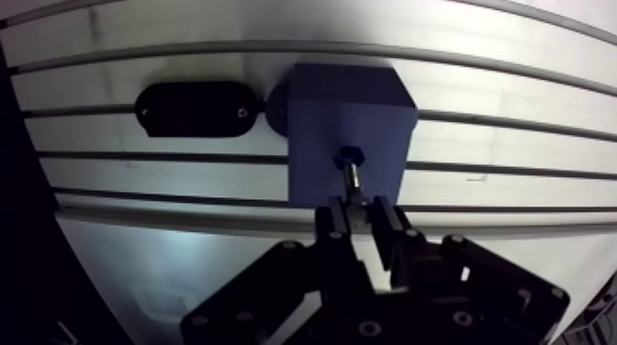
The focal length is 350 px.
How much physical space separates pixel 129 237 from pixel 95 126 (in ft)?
0.438

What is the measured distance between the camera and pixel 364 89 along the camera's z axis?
212 mm

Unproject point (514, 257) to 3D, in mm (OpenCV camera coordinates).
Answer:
(259, 96, 350)

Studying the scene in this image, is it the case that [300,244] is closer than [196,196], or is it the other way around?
[300,244]

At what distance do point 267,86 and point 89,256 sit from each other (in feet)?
1.057

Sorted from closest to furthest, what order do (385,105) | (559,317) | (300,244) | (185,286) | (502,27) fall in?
(559,317)
(300,244)
(385,105)
(502,27)
(185,286)

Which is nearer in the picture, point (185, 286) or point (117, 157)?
point (117, 157)

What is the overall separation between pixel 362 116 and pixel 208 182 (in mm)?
177

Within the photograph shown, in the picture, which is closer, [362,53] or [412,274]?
[412,274]

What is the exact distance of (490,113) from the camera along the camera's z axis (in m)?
0.262

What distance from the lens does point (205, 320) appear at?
9.1 cm

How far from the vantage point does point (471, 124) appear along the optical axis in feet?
0.888

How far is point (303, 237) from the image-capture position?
1.128 feet

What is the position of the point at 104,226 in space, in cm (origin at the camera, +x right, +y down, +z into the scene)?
(-21.4, 5.6, 35.2)

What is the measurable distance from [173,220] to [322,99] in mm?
227

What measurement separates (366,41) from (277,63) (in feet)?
0.223

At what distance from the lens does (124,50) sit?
255 millimetres

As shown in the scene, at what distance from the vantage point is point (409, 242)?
0.424 ft

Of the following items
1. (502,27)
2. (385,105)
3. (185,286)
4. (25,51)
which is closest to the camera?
(385,105)

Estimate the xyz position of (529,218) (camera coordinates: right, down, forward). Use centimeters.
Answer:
(26.2, 4.8, 33.0)

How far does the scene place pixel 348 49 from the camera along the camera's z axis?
0.247 meters

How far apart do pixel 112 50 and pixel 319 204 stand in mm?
211

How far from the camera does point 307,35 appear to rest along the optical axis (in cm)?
23.8
